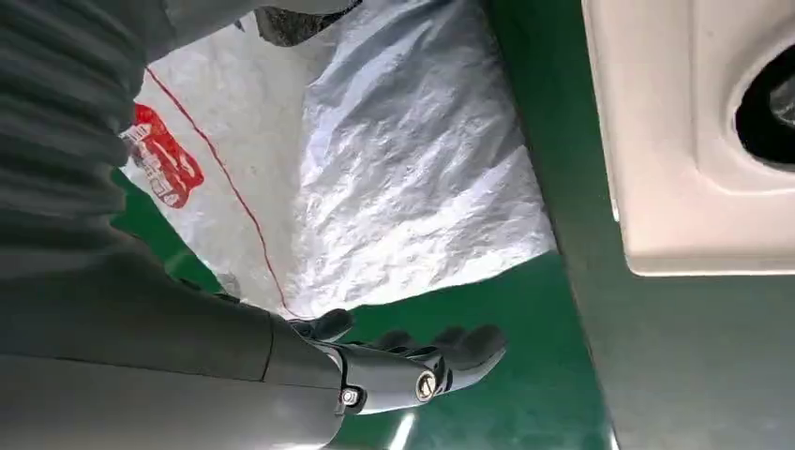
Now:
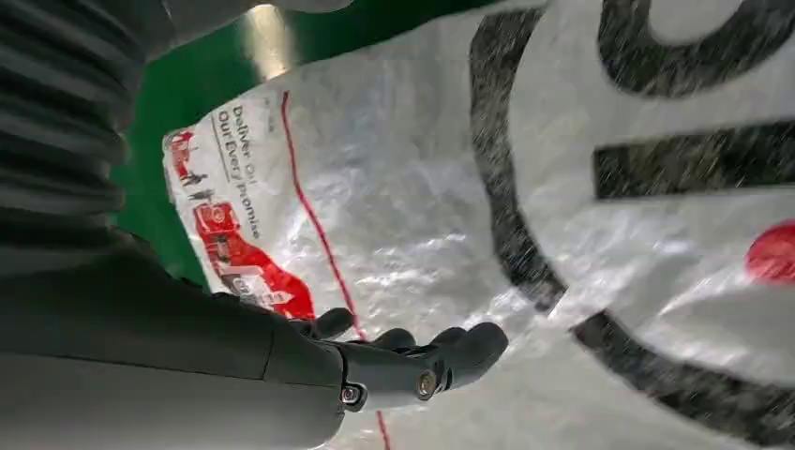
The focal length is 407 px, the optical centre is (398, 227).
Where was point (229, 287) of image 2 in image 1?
hidden
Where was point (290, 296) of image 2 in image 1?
[145, 127]
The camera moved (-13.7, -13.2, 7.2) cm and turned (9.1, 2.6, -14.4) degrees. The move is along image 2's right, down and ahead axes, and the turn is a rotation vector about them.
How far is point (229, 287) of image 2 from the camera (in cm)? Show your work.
In image 1: hidden, so can't triangulate
Depth ≈ 30.0 cm
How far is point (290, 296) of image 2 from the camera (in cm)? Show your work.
In image 1: (145, 127)
Lens distortion: small
With the camera's turn undone = (145, 127) rotated by (-9.1, -2.6, 14.4) degrees = (154, 130)
Parallax in y = 130 − 296 = -166 px
Pixels from centre = 130 − 227 = -97 px
Depth = (focal length × move down − pixels from centre × move ahead) / parallax = (407 × (-13.2) − (-97) × 7.2) / (-166) = (-5372.4 − (-698.4)) / (-166) = -4674 / (-166) = 28.2 cm
